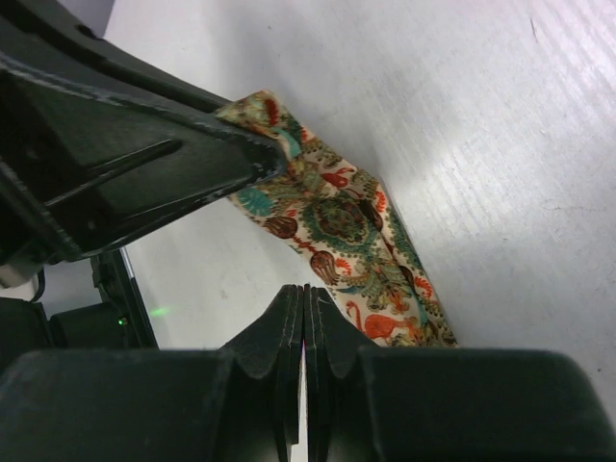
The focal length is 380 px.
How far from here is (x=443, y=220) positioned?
15.4 centimetres

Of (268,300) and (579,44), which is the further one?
(268,300)

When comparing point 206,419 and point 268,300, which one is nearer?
point 206,419

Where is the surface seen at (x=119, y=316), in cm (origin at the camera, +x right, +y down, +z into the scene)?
(-18.4, 8.6, 37.2)

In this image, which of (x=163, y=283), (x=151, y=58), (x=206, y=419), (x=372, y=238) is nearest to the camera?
(x=206, y=419)

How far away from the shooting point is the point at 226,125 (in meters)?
0.124

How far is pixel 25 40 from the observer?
10.9 cm

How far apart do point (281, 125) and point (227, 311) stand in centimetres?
18.0

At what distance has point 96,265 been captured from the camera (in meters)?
0.411

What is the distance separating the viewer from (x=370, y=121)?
172 millimetres

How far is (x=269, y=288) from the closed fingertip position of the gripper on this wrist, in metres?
0.091

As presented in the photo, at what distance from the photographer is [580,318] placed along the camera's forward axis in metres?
0.125

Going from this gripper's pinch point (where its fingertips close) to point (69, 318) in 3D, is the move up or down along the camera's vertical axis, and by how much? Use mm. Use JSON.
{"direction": "down", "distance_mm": 63}

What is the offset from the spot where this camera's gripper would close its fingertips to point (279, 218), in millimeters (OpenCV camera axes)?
(-8, -24, 8)

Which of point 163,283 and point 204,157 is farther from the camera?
point 163,283

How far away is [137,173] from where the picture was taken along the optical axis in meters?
0.130

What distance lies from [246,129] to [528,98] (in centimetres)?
9.6

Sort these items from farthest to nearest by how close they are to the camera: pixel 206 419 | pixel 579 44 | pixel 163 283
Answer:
pixel 163 283 → pixel 579 44 → pixel 206 419

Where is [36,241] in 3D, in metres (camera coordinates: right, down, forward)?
(-0.094, 0.004, 0.130)

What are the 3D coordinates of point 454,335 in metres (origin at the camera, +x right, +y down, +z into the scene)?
(0.062, 0.044, 0.156)

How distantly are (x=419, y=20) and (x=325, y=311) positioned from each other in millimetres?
122

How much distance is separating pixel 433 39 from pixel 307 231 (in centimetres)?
9.2

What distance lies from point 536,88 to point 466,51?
0.029 m

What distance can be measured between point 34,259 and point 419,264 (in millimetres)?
146

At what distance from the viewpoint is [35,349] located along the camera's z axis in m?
0.305

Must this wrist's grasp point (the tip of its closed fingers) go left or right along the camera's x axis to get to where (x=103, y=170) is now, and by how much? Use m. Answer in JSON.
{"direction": "left", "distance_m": 0.066}

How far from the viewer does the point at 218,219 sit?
0.265m
